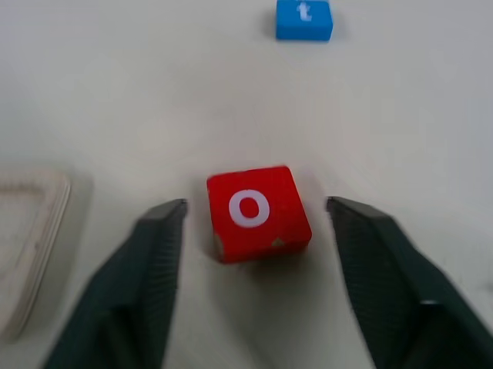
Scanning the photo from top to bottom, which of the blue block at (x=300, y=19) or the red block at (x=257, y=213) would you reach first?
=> The blue block.
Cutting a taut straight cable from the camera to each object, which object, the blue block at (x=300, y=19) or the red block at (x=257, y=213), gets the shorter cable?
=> The red block.
